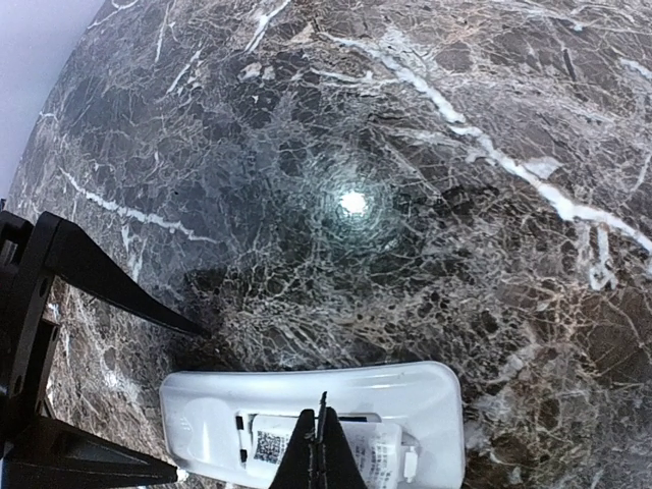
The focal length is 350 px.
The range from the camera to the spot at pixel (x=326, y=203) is 0.141 metres.
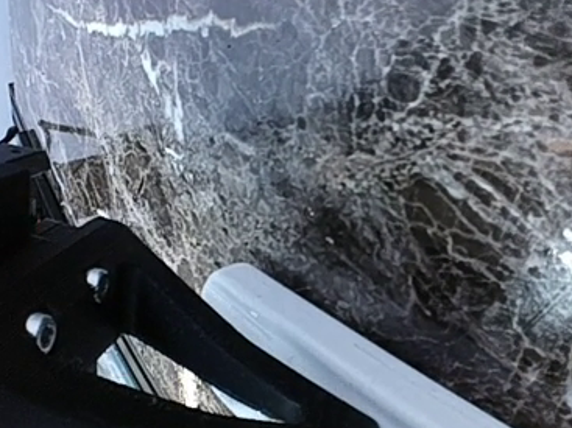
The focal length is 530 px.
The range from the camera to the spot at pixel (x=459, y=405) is 0.089 metres.
